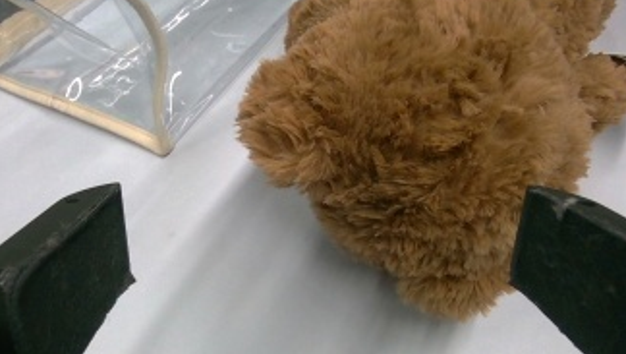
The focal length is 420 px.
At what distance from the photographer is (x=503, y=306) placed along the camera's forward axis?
22.1cm

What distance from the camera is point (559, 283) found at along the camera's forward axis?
76 mm

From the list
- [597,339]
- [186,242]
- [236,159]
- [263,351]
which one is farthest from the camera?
[236,159]

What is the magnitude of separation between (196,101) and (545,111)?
240mm

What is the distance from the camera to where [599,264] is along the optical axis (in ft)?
0.225

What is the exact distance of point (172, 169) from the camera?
0.279 meters

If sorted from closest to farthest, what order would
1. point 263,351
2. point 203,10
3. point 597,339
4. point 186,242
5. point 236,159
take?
point 597,339 < point 263,351 < point 186,242 < point 236,159 < point 203,10

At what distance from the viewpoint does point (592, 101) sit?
238 mm

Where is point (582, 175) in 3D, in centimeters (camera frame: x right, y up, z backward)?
(11.0, 0.1, -18.0)

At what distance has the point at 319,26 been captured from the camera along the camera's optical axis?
0.603 feet

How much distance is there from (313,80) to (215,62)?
7.85 inches

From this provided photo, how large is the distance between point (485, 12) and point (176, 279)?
19.8 centimetres

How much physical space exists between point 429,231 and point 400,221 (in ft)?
0.036

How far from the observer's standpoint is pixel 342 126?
0.164m

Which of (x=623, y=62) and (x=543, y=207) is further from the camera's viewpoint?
(x=623, y=62)

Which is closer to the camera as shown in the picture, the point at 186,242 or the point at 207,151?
the point at 186,242

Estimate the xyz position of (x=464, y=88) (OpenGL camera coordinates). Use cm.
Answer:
(5.1, 3.0, -14.5)

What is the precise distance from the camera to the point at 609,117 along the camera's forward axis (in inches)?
9.63

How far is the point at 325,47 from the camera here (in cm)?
17.3

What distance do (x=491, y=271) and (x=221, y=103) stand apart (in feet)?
0.713

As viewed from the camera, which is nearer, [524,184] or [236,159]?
[524,184]

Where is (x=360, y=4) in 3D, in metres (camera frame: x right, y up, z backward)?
(0.020, 0.075, -0.184)

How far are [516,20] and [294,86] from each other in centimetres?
8.6
